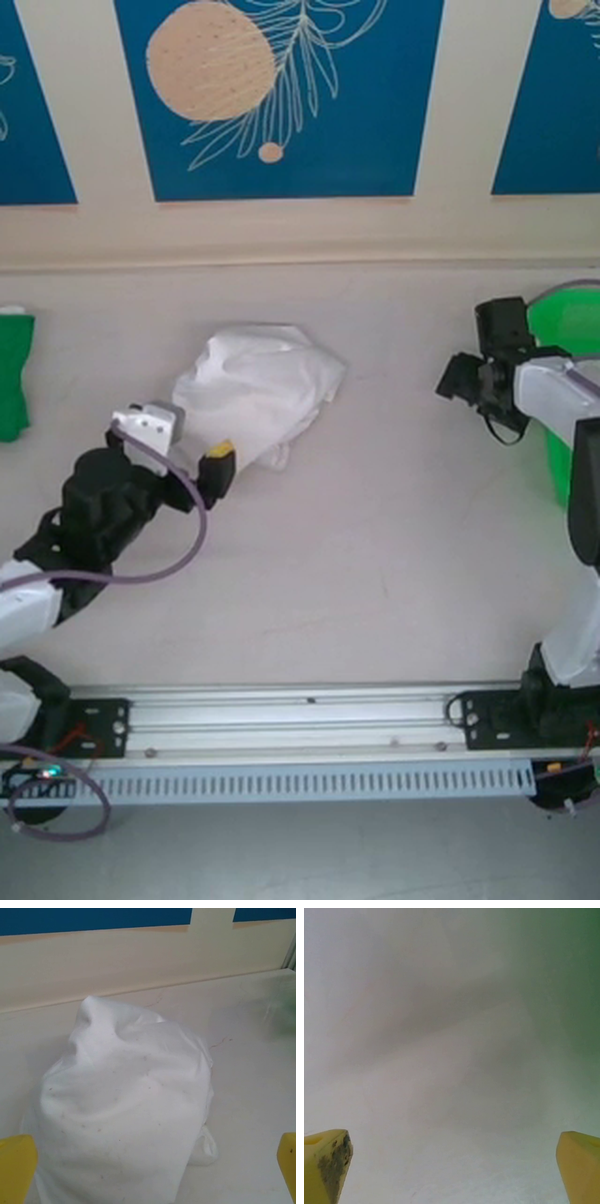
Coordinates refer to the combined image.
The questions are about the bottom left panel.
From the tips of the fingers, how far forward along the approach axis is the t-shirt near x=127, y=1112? Measured along the approach axis, the fingertips are short of the t-shirt near x=127, y=1112 by 11.2 cm.
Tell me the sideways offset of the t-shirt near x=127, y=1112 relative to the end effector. Seen from the wrist camera, the t-shirt near x=127, y=1112 is offset from the fingertips by 2.5 cm left.
